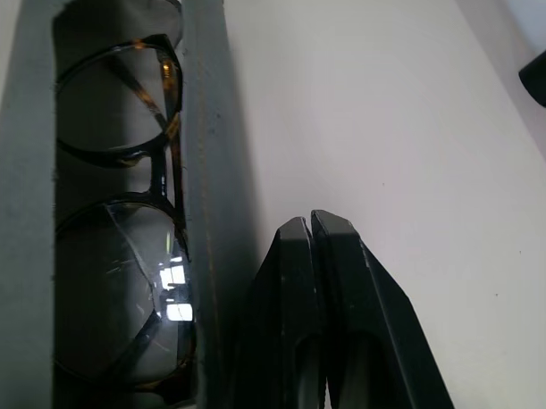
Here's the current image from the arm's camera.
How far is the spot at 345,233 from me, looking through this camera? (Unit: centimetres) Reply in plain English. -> From the viewpoint of this photo, the spot at 345,233 is 7.4 centimetres away.
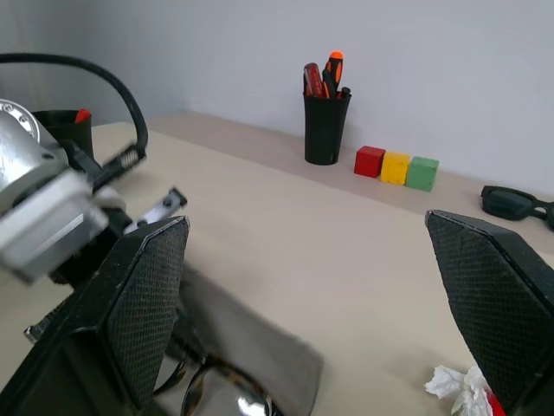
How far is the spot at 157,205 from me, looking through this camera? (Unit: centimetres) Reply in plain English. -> From the viewpoint of this photo, the spot at 157,205 is 21.2 centimetres away.
